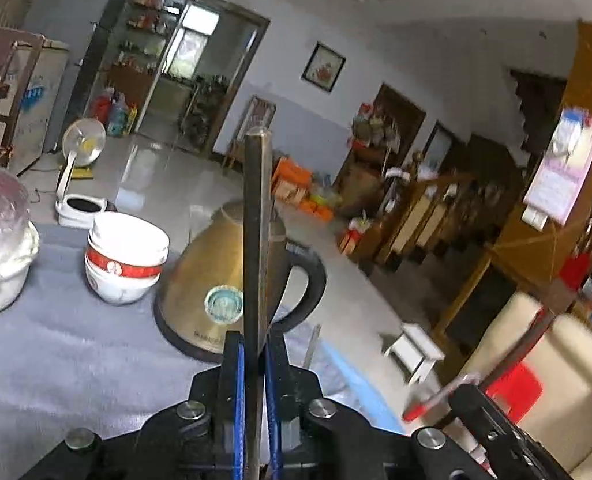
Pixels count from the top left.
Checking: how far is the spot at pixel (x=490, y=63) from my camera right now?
It's about 3.78 m away.
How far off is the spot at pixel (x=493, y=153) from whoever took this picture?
Depth: 5.01 m.
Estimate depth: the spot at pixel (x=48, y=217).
Close to 1.55 m.
